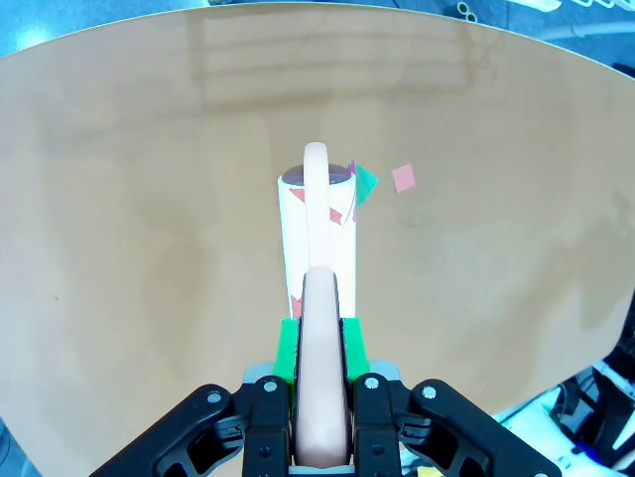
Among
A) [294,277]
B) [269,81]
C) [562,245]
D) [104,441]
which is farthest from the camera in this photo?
[562,245]

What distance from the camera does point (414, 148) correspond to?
346 millimetres

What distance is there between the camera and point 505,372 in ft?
1.622

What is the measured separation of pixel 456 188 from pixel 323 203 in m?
0.261

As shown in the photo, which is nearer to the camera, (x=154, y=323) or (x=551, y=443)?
(x=154, y=323)

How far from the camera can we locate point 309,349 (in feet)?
0.428

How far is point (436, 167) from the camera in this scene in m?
0.358

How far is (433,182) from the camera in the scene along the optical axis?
14.28 inches

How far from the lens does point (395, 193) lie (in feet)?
1.168

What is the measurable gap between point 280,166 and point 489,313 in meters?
0.335

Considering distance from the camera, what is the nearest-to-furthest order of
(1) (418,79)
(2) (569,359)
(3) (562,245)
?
1. (1) (418,79)
2. (3) (562,245)
3. (2) (569,359)

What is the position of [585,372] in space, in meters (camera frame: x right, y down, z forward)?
(1.787, 0.851, 1.809)

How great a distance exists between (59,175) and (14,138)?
0.066 metres

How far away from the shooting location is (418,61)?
318 millimetres

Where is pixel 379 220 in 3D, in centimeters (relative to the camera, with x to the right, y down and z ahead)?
(6.3, -2.4, 36.1)

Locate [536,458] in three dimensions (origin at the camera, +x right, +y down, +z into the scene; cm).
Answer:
(5.9, 5.8, 7.2)

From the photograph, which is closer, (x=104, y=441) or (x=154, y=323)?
(x=154, y=323)

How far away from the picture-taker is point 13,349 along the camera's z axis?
0.300 metres

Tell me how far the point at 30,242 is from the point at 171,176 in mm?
168

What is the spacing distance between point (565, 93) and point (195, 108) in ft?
1.490

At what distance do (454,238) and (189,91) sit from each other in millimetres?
315

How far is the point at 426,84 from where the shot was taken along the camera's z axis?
0.328 m
